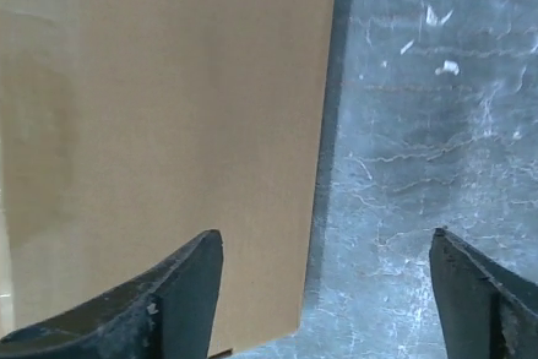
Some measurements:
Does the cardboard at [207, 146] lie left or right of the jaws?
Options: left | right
left

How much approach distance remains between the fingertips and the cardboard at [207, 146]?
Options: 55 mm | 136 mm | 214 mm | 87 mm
55 mm

